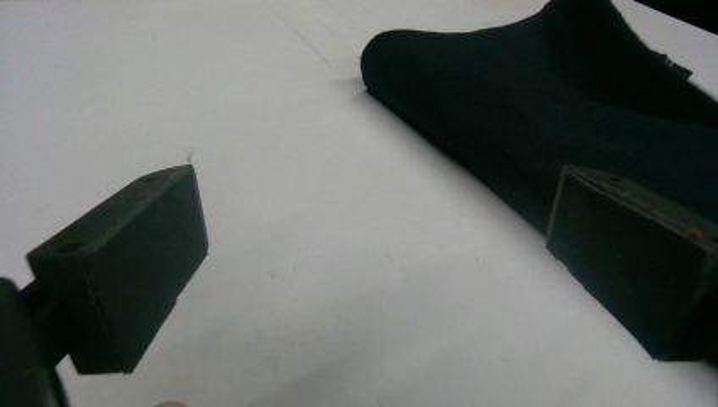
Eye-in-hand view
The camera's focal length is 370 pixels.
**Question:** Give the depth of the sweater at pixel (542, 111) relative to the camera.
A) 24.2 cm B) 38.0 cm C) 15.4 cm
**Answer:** A)

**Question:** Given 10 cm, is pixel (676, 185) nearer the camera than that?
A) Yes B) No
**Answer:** B)

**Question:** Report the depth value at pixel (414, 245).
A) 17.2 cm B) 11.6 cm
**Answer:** A)

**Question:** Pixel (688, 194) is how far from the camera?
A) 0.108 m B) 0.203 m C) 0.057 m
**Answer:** B)

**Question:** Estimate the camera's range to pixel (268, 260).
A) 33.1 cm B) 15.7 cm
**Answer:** B)

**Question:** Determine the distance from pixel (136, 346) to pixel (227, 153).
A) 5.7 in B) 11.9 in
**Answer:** A)

